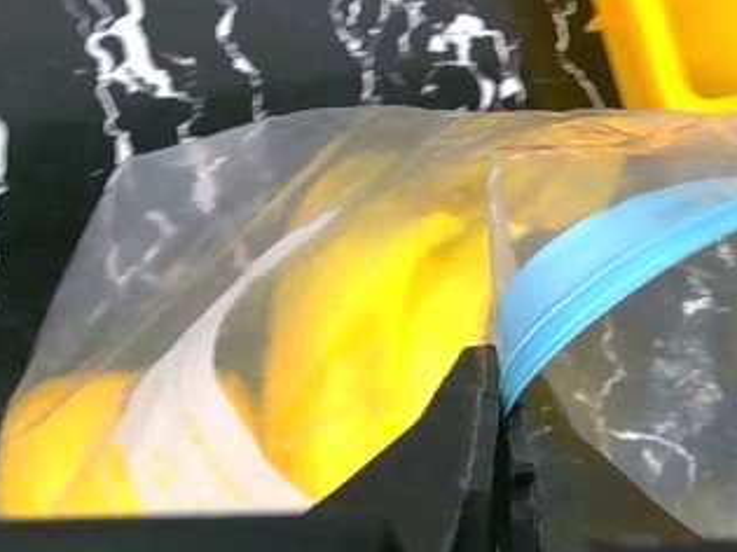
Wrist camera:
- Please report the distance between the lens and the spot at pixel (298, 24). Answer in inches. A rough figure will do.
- 14in.
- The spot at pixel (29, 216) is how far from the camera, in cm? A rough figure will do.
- 34cm.
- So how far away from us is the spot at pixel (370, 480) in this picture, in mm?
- 97mm.
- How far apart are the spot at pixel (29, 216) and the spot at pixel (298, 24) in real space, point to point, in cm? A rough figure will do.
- 12cm.
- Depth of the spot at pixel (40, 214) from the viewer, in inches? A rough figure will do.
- 14in.
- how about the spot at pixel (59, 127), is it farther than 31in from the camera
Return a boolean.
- False
